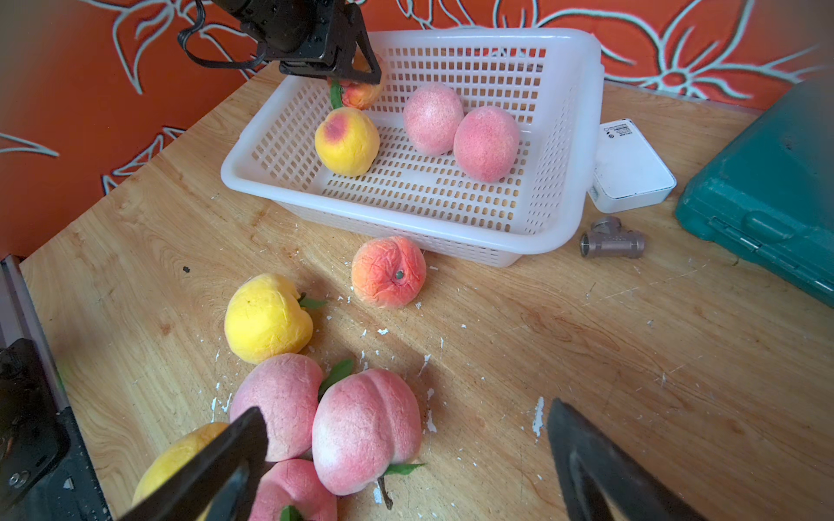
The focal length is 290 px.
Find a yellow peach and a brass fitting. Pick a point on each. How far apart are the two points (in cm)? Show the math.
Yellow peach: pixel (347, 143), depth: about 35.9 cm
Brass fitting: pixel (611, 239), depth: about 27.7 cm
Offset in the image plane: about 29.1 cm
Depth offset = 35.9 - 27.7 = 8.2 cm
Straight-line distance = sqrt(offset in the image plane^2 + depth offset^2) = sqrt(29.1^2 + 8.2^2) = 30.2 cm
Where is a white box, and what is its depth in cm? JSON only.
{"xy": [630, 166], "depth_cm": 31.3}
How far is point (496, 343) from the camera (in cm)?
27.4
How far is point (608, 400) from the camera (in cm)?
23.7
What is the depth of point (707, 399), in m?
0.23
